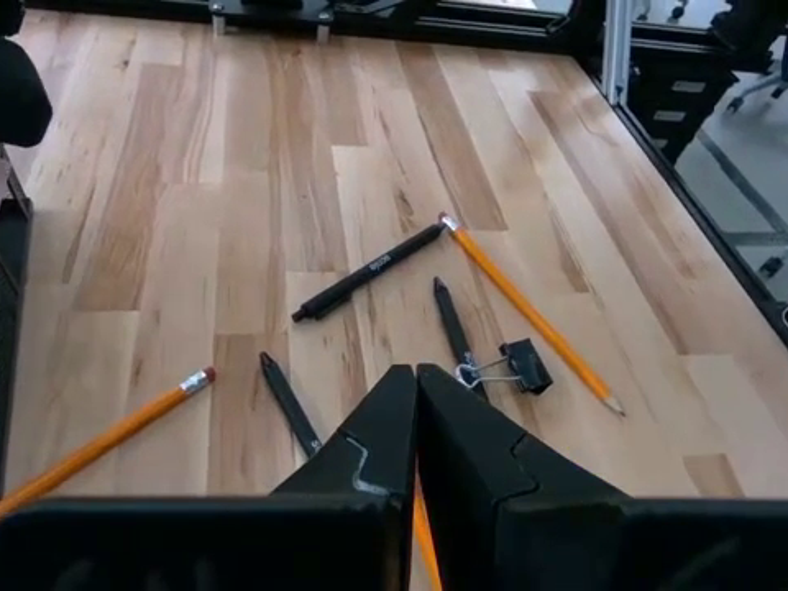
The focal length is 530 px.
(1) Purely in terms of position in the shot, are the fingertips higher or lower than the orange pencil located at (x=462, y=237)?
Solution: lower
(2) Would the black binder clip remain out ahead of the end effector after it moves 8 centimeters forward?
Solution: yep
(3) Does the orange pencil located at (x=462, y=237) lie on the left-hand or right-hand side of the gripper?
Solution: right
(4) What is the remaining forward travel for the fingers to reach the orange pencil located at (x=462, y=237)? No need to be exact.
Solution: 30 centimeters
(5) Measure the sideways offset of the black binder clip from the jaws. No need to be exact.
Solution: 8 centimeters to the right
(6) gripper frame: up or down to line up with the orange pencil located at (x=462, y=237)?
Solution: down
